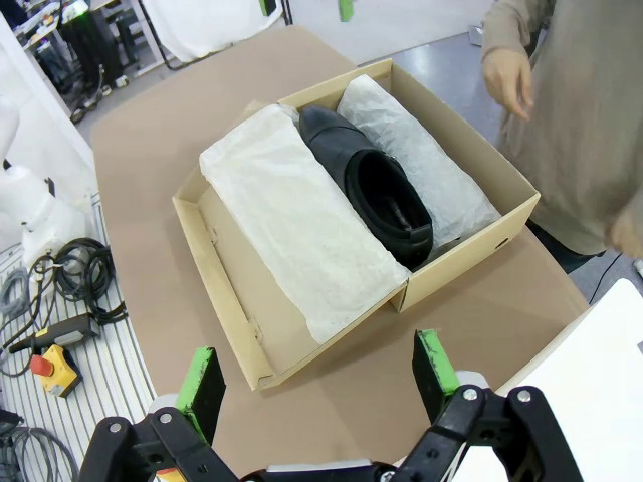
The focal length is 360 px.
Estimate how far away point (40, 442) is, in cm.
52.1
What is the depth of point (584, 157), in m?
0.463
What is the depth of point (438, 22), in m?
2.369
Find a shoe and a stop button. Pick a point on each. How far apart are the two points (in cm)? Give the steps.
Shoe: pixel (372, 180), depth: about 43.0 cm
Stop button: pixel (56, 366), depth: about 55.5 cm
Gap across the image: about 66.3 cm
Depth gap = 55.5 - 43.0 = 12.5 cm
Straight-line distance = sqrt(gap across the image^2 + depth gap^2) = sqrt(66.3^2 + 12.5^2) = 67.5 cm
